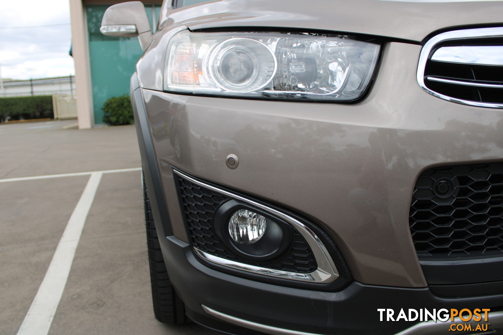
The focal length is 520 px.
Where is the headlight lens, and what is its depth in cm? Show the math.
Position in the image: (270, 65)
Edges: (167, 62), (374, 68)
Size in pixels = √((374 − 167)² + (68 − 62)²) = 207 px
Physical size ≈ 42.6 cm
Distance = focal length × physical size / size in pixels = 520 × 42.6 / 207 = 107.0 cm
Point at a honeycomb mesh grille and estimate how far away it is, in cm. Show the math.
Position in the image: (210, 242)
Edges: (178, 195), (312, 271)
Size in pixels = √((312 − 178)² + (271 − 195)²) = 154 px
Physical size ≈ 32.3 cm
Distance = focal length × physical size / size in pixels = 520 × 32.3 / 154 = 109.1 cm
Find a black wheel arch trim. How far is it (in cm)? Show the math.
Position in the image: (150, 161)
Edges: (133, 74), (165, 235)
Size in pixels = √((165 − 133)² + (235 − 74)²) = 164 px
Physical size ≈ 37.7 cm
Distance = focal length × physical size / size in pixels = 520 × 37.7 / 164 = 119.5 cm
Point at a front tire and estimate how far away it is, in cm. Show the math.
Position in the image: (160, 274)
Edges: (142, 172), (172, 323)
Size in pixels = √((172 − 142)² + (323 − 172)²) = 154 px
Physical size ≈ 41.6 cm
Distance = focal length × physical size / size in pixels = 520 × 41.6 / 154 = 140.5 cm
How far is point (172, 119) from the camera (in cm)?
108.0
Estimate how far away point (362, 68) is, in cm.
103.6
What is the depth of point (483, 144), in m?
0.95
